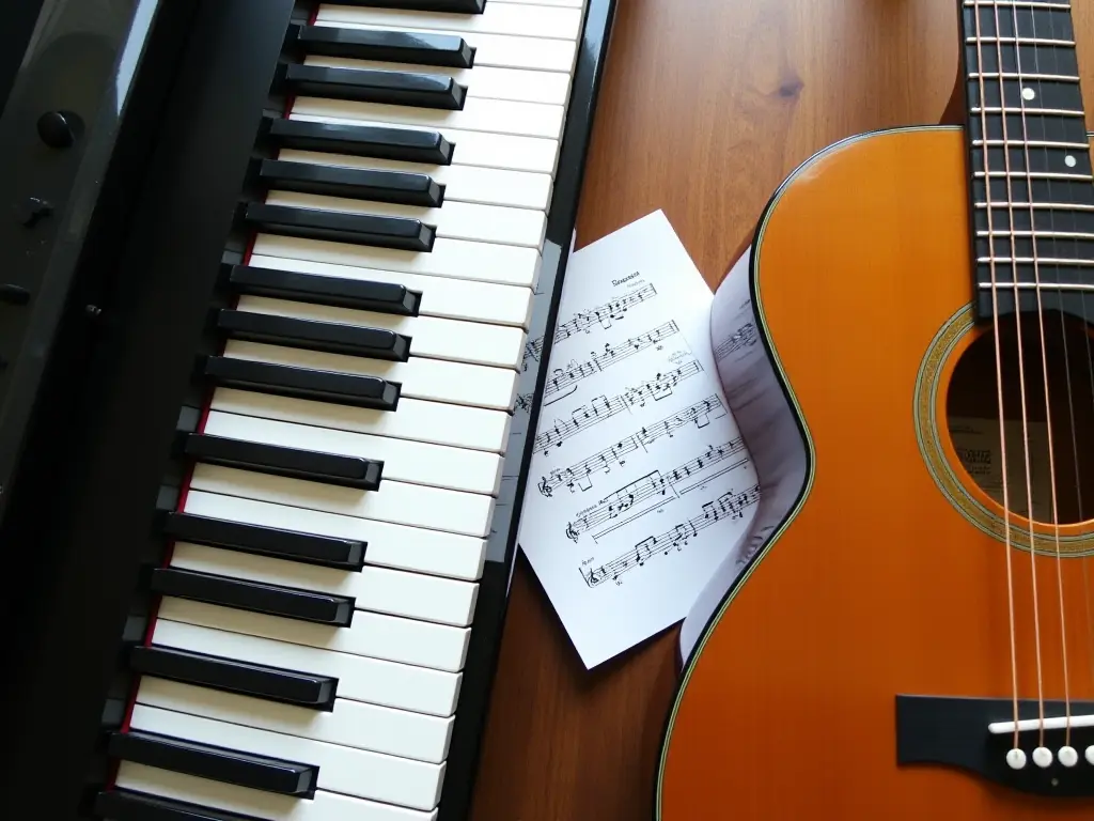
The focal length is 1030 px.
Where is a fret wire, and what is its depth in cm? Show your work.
Pixel: (1022, 76)
Endpoints: (968, 74), (1081, 79)
Size in pixels = sqrt((1081 - 968)**2 + (79 - 74)**2) = 113 px
Physical size ~ 5.8 cm
Distance = focal length * physical size / size in pixels = 1030 * 5.8 / 113 = 52.9 cm
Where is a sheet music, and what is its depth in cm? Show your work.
Pixel: (634, 445)
Endpoints: (621, 651), (643, 218)
Size in pixels = sqrt((643 - 621)**2 + (651 - 218)**2) = 434 px
Physical size ~ 24.9 cm
Distance = focal length * physical size / size in pixels = 1030 * 24.9 / 434 = 59.1 cm
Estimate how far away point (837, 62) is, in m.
0.633
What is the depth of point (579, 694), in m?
0.562
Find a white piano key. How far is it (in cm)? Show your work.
Pixel: (310, 722)
Endpoints: (137, 691), (448, 741)
Size in pixels = sqrt((448 - 137)**2 + (741 - 691)**2) = 315 px
Physical size ~ 13.4 cm
Distance = focal length * physical size / size in pixels = 1030 * 13.4 / 315 = 43.8 cm
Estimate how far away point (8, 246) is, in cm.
42.7
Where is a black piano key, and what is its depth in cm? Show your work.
Pixel: (215, 763)
Endpoints: (109, 741), (313, 783)
Size in pixels = sqrt((313 - 109)**2 + (783 - 741)**2) = 208 px
Physical size ~ 8.7 cm
Distance = focal length * physical size / size in pixels = 1030 * 8.7 / 208 = 43.1 cm
